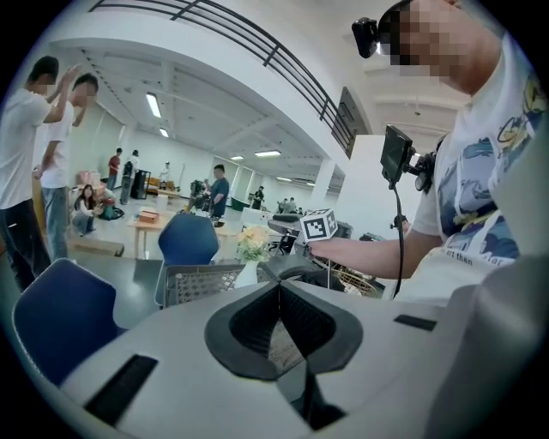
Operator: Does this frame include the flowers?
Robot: yes
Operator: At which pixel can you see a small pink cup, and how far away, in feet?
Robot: not in the image
